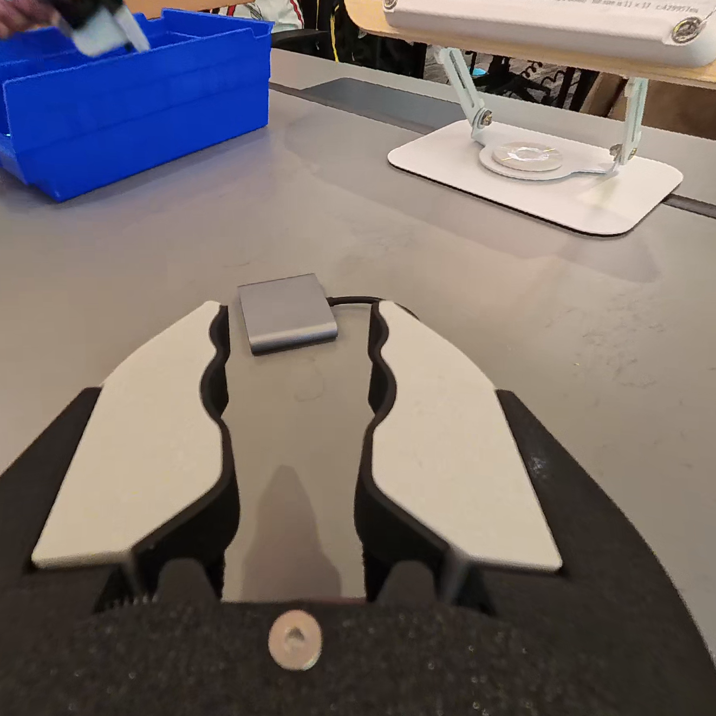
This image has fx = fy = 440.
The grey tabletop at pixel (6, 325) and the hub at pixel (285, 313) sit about eighteen centimetres from each other.
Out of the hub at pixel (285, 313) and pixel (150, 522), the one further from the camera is the hub at pixel (285, 313).
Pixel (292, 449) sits twenty-one centimetres from the camera.
